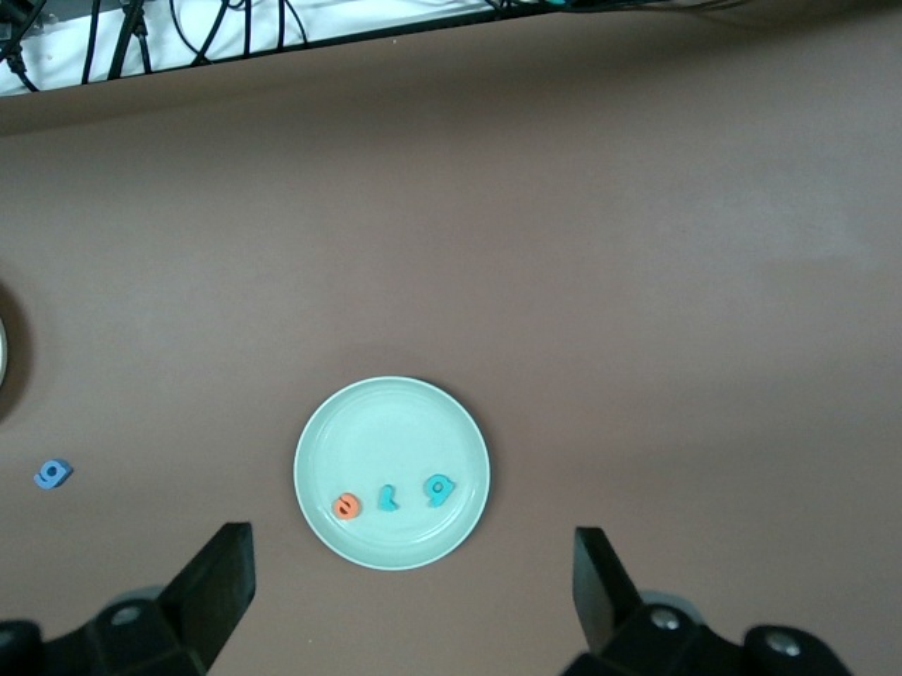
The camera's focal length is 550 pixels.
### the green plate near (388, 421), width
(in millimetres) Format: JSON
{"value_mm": 200}

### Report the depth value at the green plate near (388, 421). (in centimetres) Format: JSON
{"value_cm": 57.0}

